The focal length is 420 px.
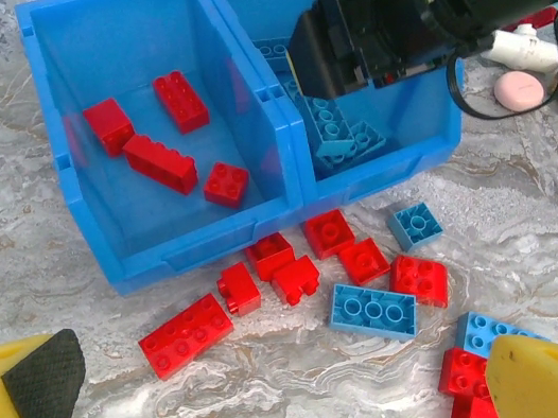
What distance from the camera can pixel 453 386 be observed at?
300 mm

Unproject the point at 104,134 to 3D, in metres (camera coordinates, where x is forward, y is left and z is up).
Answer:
(0.370, 0.157, 0.067)

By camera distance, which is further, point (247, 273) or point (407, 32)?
point (247, 273)

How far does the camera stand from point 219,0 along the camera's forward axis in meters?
0.346

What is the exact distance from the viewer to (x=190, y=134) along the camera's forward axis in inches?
16.25

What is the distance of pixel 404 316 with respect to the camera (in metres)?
0.326

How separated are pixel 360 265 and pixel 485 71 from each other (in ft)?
0.986

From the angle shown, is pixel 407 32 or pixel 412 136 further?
pixel 412 136

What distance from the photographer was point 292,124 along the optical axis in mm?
286

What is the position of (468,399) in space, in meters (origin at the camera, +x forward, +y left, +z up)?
(0.294, -0.133, -0.134)

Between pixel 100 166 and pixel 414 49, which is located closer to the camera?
pixel 414 49

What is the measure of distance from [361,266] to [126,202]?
0.703 feet

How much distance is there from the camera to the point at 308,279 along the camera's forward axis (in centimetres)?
32.1

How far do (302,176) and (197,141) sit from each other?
0.478ft

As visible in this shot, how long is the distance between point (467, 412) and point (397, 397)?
4.8 cm

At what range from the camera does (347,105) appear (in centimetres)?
43.7

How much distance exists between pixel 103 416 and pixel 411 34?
1.066ft

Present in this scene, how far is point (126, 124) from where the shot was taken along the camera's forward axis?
0.376m

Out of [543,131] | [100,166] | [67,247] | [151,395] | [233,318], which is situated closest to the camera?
[151,395]

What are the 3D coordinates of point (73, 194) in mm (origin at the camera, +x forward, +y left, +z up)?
(254, 127, 9)

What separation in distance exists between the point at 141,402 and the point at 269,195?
0.608 feet

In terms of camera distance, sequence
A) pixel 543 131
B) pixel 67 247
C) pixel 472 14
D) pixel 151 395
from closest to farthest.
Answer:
1. pixel 472 14
2. pixel 151 395
3. pixel 67 247
4. pixel 543 131

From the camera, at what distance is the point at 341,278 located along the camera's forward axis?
35.2 cm
